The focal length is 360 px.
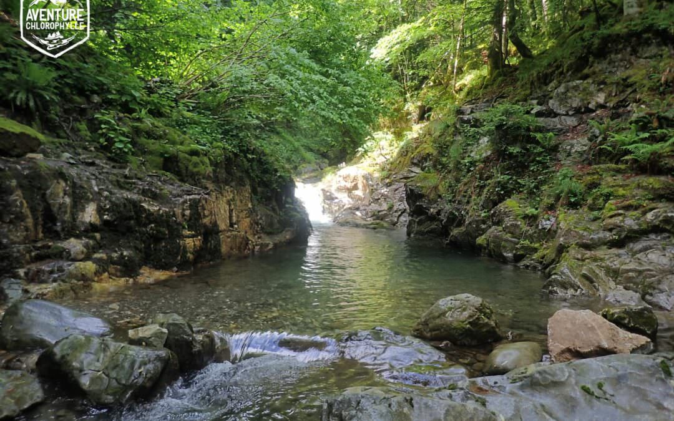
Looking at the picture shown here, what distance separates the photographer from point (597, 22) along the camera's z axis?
13.0m

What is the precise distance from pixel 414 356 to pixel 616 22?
14209mm

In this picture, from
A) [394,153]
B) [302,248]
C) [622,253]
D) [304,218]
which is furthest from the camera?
[394,153]

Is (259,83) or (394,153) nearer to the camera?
(259,83)

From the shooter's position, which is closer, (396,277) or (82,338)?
(82,338)

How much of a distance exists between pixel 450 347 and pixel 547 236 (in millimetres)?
6310

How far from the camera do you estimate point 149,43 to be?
30.1ft

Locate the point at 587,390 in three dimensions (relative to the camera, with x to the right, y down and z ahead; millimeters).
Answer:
(2031, 1462, 2951)

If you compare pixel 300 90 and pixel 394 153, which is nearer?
pixel 300 90

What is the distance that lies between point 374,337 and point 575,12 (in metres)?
17.7

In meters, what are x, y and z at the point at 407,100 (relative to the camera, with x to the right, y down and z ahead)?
(5.25, -8.26, 27.23)

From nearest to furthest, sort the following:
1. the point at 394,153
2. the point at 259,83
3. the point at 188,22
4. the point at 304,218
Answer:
1. the point at 188,22
2. the point at 259,83
3. the point at 304,218
4. the point at 394,153

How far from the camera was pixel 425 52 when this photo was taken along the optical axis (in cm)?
2225

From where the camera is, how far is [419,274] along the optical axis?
921 centimetres

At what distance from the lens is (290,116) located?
1133 centimetres

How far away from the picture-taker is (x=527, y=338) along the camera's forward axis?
5023 mm

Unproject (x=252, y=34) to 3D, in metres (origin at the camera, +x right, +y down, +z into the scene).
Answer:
(-2.43, -5.07, 10.48)

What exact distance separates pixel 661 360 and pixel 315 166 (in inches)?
1221

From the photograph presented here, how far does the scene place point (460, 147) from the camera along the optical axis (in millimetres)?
14727

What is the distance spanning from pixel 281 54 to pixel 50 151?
19.0 feet

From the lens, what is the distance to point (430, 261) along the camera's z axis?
438 inches

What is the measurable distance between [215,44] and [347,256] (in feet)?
24.8

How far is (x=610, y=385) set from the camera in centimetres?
296
